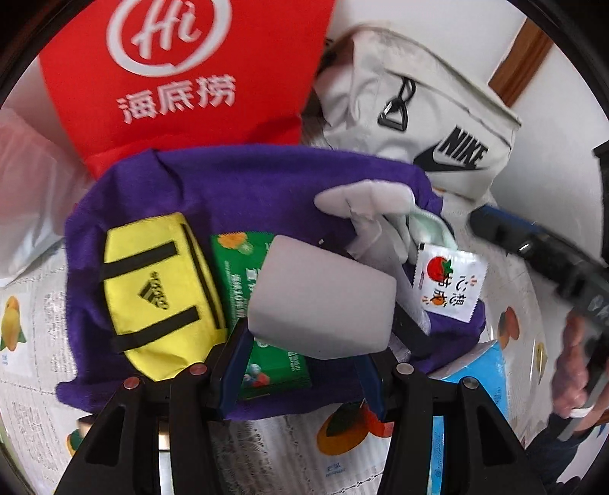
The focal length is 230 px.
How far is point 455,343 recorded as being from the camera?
16.3 centimetres

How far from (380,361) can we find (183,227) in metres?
0.144

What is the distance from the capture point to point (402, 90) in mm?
174

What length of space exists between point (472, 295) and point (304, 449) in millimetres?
184

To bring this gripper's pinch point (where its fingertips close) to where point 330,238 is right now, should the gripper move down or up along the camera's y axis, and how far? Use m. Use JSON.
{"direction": "up", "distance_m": 0.057}

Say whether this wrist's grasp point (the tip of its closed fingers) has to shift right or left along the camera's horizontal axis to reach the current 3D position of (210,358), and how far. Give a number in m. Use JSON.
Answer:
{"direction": "left", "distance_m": 0.035}

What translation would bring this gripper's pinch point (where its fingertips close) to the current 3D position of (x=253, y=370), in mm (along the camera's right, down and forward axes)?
(-31, 36, 13)

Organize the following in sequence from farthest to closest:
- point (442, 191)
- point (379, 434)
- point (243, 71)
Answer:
point (442, 191) > point (379, 434) > point (243, 71)

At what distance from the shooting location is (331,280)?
7.6cm

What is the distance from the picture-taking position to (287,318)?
0.226 ft

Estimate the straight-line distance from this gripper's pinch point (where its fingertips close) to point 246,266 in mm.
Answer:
66

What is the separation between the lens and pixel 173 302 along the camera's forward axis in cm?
13.5

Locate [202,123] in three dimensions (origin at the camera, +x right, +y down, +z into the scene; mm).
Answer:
(-82, -118, 158)

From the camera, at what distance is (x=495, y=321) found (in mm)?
218

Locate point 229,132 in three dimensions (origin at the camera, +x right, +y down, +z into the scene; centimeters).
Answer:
(-6.2, -11.5, 17.5)

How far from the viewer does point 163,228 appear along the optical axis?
0.137 m

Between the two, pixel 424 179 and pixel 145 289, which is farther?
pixel 424 179

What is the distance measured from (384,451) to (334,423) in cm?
6.1

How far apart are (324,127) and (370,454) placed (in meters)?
0.351

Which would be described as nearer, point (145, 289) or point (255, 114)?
point (145, 289)

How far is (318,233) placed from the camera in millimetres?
203

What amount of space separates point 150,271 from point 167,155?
0.358ft

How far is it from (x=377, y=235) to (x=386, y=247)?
1.3 centimetres

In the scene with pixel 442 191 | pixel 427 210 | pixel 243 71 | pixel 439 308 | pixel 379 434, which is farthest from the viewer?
pixel 442 191

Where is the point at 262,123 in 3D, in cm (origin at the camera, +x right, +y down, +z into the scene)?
(-3.3, -12.3, 17.6)

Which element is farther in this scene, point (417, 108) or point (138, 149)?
point (417, 108)

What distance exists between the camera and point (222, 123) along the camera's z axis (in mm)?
164
